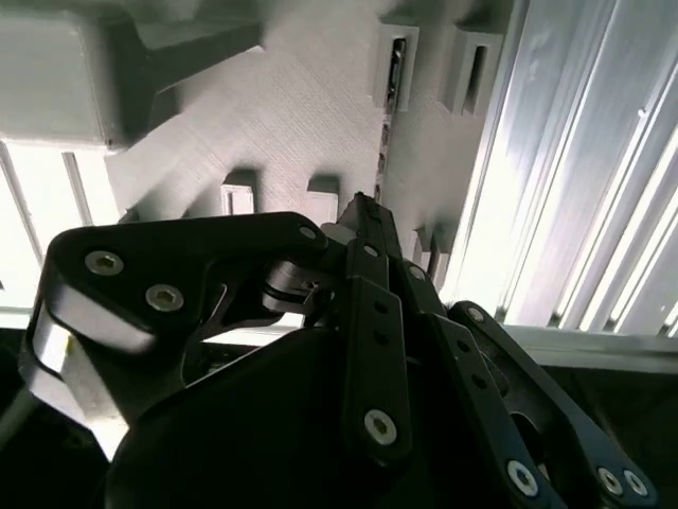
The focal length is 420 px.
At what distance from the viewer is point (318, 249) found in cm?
11.8

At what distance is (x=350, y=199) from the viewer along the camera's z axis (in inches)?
9.67

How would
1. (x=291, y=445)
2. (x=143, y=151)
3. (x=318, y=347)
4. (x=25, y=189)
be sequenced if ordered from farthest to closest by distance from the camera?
(x=25, y=189) → (x=143, y=151) → (x=318, y=347) → (x=291, y=445)

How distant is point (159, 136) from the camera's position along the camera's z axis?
0.228 meters

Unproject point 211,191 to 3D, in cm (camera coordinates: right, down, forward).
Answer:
(-7.4, -3.5, 24.5)

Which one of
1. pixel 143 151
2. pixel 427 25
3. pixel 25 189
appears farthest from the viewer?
pixel 25 189

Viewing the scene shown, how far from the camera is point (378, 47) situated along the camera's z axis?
0.186 meters

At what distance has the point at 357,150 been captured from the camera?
229 mm

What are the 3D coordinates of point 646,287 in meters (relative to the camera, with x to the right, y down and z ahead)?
(0.206, 0.024, 0.277)

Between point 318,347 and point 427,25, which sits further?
point 427,25

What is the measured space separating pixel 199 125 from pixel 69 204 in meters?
0.108

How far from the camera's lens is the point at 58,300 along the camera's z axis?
72 mm

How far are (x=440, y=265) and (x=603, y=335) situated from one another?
6.17 inches

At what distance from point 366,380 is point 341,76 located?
0.175m

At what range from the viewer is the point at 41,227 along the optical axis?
272 mm

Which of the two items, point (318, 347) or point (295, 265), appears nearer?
point (318, 347)

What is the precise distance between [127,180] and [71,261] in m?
0.191

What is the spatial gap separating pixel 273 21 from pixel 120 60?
0.136 metres

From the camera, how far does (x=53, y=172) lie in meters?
0.250

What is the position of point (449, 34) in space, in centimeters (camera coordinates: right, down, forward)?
(5.3, -10.3, 19.8)

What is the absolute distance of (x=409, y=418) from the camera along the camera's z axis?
0.232 ft

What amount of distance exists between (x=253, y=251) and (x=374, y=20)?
0.149 m

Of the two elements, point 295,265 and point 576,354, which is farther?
point 576,354
